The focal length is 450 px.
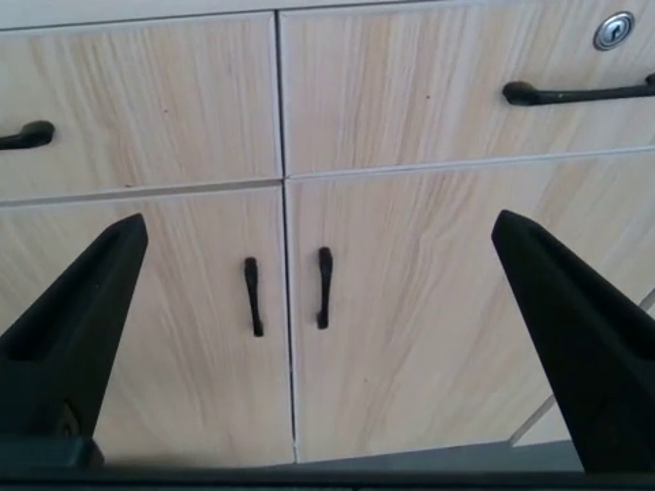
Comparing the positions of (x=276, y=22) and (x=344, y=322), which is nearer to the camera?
(x=276, y=22)

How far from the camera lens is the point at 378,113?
0.35m

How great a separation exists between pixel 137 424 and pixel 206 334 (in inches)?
12.48

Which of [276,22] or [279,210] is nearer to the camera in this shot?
[276,22]

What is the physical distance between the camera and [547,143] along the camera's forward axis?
1.363 feet

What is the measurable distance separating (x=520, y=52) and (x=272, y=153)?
0.20 metres

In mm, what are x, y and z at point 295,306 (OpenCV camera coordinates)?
(-39, 72, 531)

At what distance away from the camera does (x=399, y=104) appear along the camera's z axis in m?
0.34

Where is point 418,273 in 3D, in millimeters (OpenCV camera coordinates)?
(102, 32, 525)

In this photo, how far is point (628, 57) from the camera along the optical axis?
36.1 cm

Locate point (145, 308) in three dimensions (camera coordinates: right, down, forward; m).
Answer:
(-0.204, 0.071, 0.485)

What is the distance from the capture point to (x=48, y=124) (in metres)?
0.29

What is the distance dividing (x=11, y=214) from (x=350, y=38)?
30.2cm

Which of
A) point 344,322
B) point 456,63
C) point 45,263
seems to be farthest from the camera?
point 344,322

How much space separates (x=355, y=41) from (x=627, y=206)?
35.9 cm

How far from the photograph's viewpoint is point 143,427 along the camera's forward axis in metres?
0.74

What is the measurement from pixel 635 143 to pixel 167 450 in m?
0.87

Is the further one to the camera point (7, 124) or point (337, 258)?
point (337, 258)

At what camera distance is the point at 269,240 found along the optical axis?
431 mm

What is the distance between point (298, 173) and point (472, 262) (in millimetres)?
257

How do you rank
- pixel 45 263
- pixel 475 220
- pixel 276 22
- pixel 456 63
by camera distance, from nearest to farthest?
pixel 276 22 < pixel 456 63 < pixel 45 263 < pixel 475 220

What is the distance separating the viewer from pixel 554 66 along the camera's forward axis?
35.3 cm

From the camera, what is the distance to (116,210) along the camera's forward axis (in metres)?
0.37
